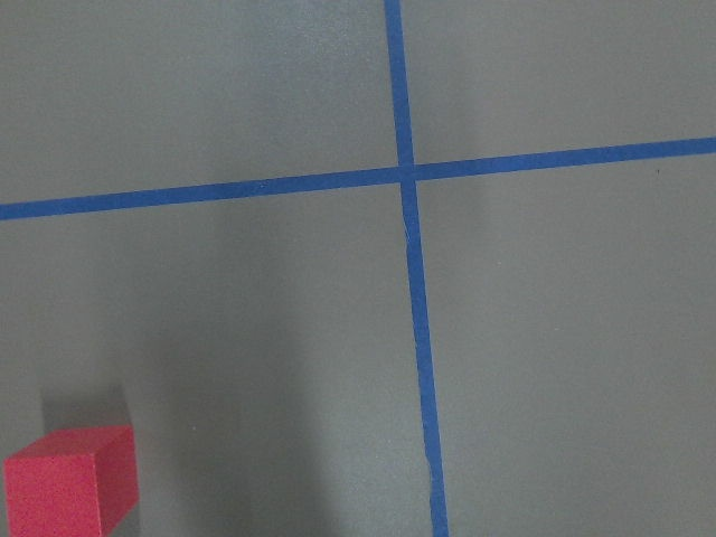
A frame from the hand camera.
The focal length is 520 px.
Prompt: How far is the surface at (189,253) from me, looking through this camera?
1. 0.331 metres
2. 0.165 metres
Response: 1

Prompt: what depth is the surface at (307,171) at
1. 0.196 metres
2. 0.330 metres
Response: 2

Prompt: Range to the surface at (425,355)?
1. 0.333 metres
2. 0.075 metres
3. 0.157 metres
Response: 1

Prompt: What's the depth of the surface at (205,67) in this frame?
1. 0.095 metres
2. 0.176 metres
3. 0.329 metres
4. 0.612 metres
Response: 3

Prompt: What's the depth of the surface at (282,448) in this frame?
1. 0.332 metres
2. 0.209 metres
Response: 1

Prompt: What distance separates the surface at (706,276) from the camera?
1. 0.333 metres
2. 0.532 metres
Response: 1

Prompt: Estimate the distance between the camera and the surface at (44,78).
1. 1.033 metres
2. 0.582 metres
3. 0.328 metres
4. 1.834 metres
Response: 3

